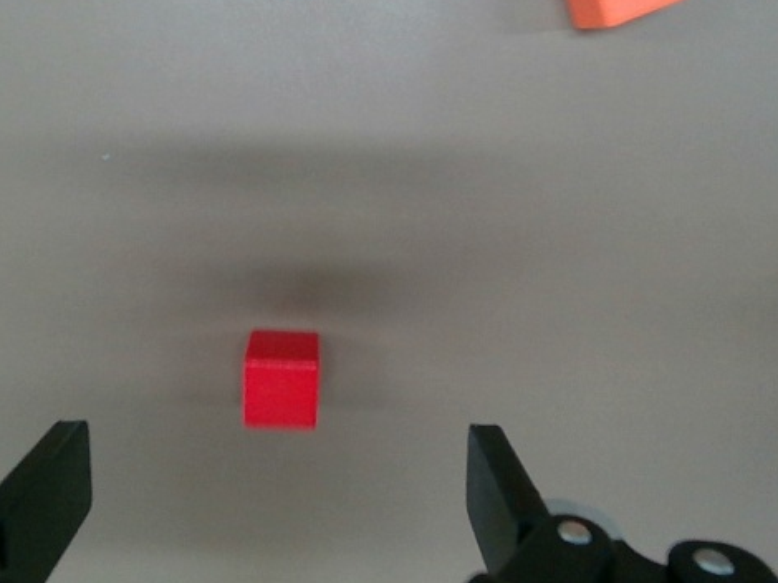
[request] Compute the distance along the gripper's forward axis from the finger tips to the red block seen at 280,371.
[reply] 245mm
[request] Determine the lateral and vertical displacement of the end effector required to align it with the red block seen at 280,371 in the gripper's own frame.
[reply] Left by 17mm / down by 73mm
